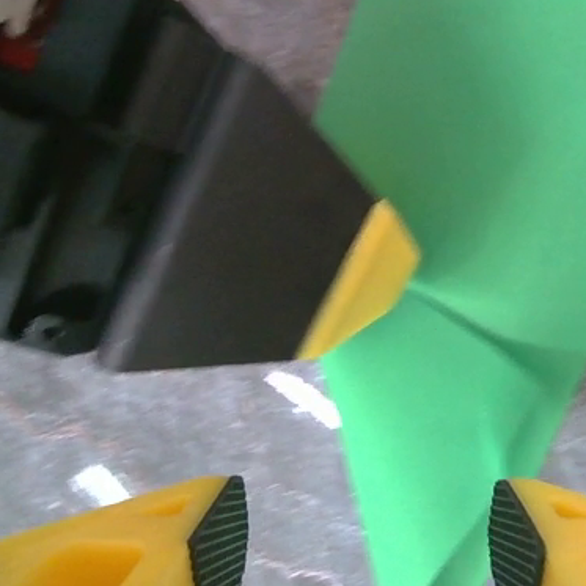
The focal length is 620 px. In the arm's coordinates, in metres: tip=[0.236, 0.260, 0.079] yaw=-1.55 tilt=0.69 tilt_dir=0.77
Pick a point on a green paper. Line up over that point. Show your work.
Green paper: pixel (549, 120)
Going straight down, the gripper lands at: (500, 424)
Gap right in the image ≈ 0.013 m
Gap up in the image ≈ 0.073 m
Image right, in the arm's axes = (cos(yaw), sin(yaw)) = (cos(-1.55), sin(-1.55)) = (0.021, -1.000)
Image up, in the arm's axes = (-sin(yaw), cos(yaw)) = (1.000, 0.021)
Move = gap right × image right + gap up × image up = 0.013 × (0.021, -1.000) + 0.073 × (1.000, 0.021) = (0.073, -0.011) m
New position = tip + move = (0.236, 0.260) + (0.073, -0.011) = (0.309, 0.249) m
Length of the move = √(0.073² + (-0.011)²) = 0.074 m
Lined up already (within 0.02 m)? 0.074 ≥ 0.02, so no
